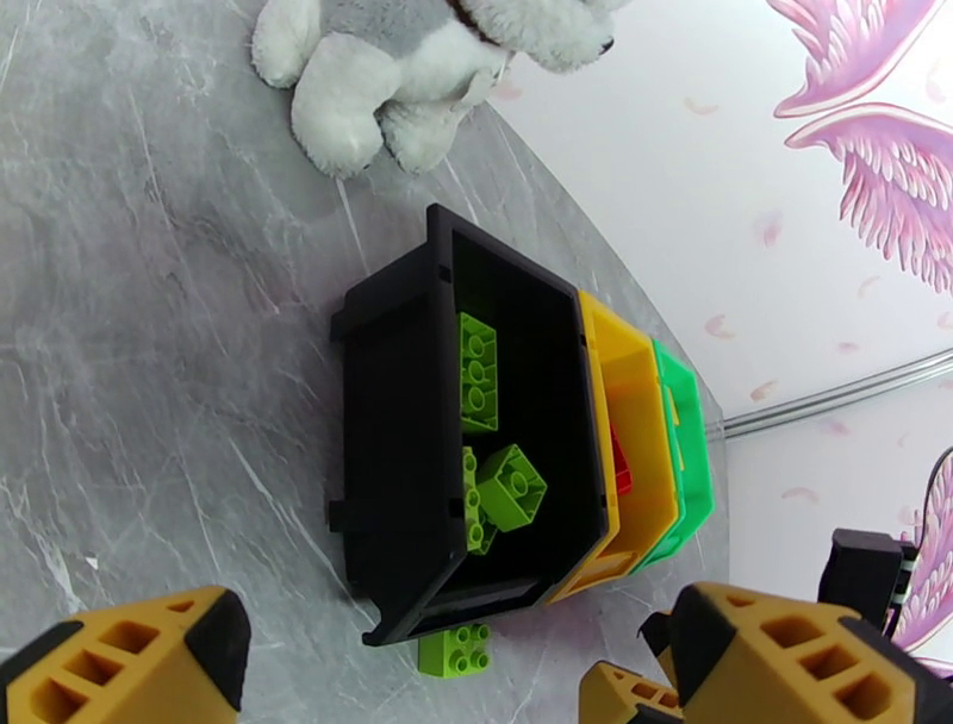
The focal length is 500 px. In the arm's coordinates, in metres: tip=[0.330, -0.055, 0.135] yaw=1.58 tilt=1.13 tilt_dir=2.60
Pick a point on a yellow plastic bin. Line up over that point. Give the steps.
Yellow plastic bin: at (623, 368)
Where the gripper would land: (226, 579)
Error right in the picture ≈ 0.263 m
Error up in the picture ≈ 0.160 m
Picture right, in the arm's axes = (cos(yaw), sin(yaw)) = (cos(1.58), sin(1.58)) = (-0.009, 1.000)
Picture up, in the arm's axes = (-sin(yaw), cos(yaw)) = (-1.000, -0.009)
Move = error right × picture right + error up × picture up = 0.263 × (-0.009, 1.000) + 0.160 × (-1.000, -0.009) = (-0.162, 0.262) m
New position = tip + move = (0.330, -0.055) + (-0.162, 0.262) = (0.168, 0.207) m
Length of the move = √((-0.162)² + 0.262²) = 0.308 m
Lined up before the move (within 0.02 m)? 0.308 ≥ 0.02, so no
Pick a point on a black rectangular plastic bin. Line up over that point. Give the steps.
Black rectangular plastic bin: at (398, 516)
Where the gripper would land: (226, 579)
Error right in the picture ≈ 0.045 m
Error up in the picture ≈ 0.031 m
Picture right, in the arm's axes = (cos(yaw), sin(yaw)) = (cos(1.58), sin(1.58)) = (-0.009, 1.000)
Picture up, in the arm's axes = (-sin(yaw), cos(yaw)) = (-1.000, -0.009)
Move = error right × picture right + error up × picture up = 0.045 × (-0.009, 1.000) + 0.031 × (-1.000, -0.009) = (-0.031, 0.045) m
New position = tip + move = (0.330, -0.055) + (-0.031, 0.045) = (0.299, -0.010) m
Length of the move = √((-0.031)² + 0.045²) = 0.055 m
Lined up before the move (within 0.02 m)? 0.055 ≥ 0.02, so no
